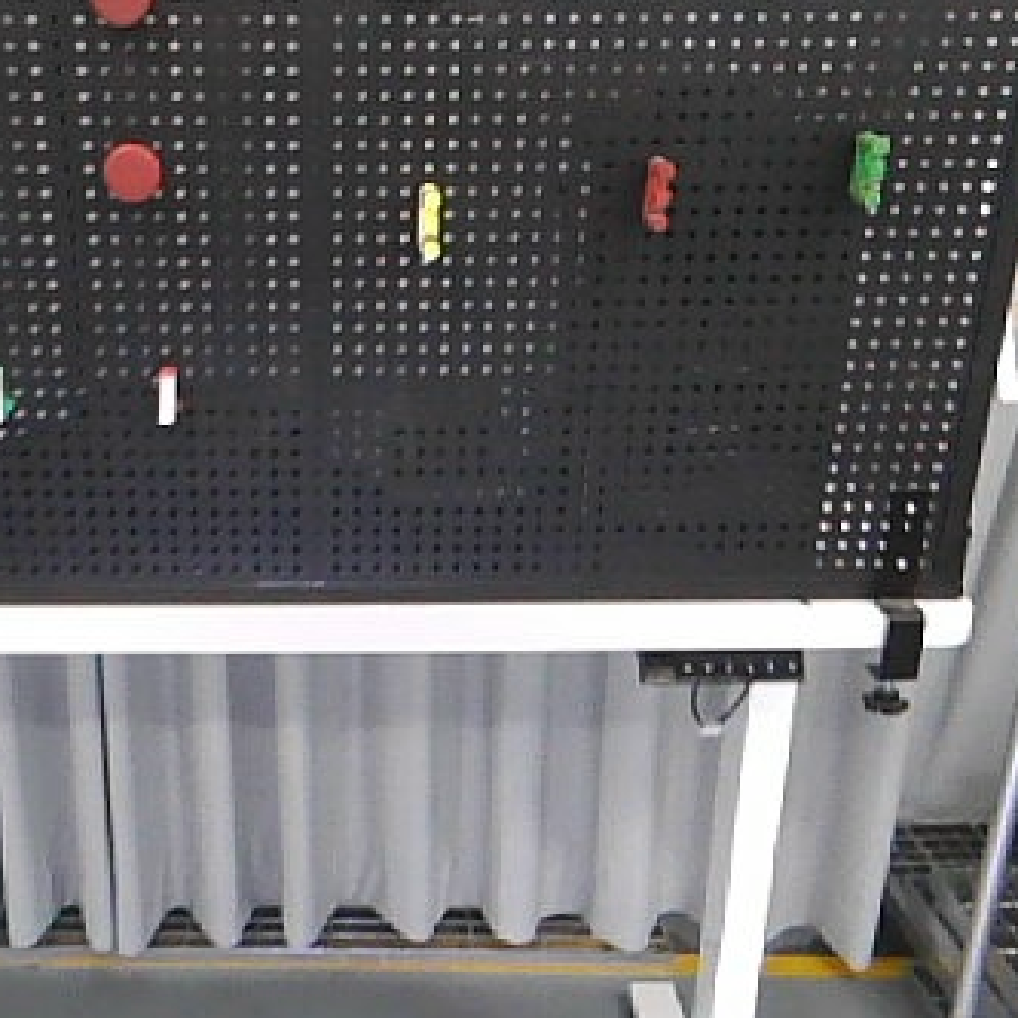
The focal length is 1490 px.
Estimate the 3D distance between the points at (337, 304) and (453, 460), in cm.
14.7
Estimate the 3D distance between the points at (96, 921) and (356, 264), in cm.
127.6
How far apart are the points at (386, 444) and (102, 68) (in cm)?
32.7
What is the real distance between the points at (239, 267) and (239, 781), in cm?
108.9
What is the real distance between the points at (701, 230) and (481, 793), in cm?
114.5
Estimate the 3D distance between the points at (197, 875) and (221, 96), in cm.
132.0
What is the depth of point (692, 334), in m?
1.109
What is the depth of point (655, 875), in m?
2.120
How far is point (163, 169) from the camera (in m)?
1.026
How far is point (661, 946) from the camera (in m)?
2.149
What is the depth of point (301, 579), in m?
1.186
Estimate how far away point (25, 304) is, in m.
1.071
